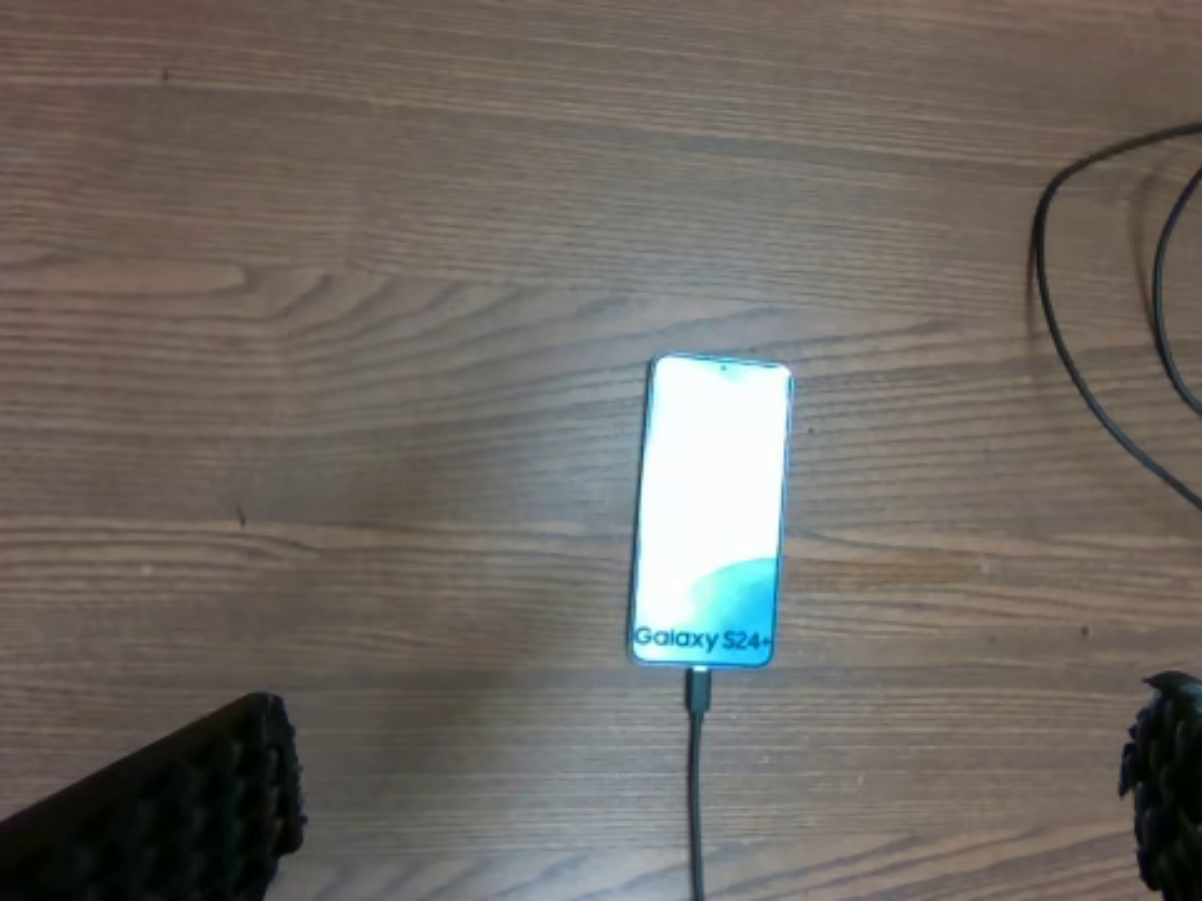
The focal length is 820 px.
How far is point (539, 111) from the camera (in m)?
0.42
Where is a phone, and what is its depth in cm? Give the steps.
Location: (714, 474)
Edges: (700, 663), (721, 359)
Size in pixels = √((721 - 700)² + (663 - 359)²) = 305 px
True size ≈ 15.6 cm
Depth = focal length · true size / size in pixels = 820 · 15.6 / 305 = 41.9 cm
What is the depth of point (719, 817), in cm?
41.7
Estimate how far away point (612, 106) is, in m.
0.43
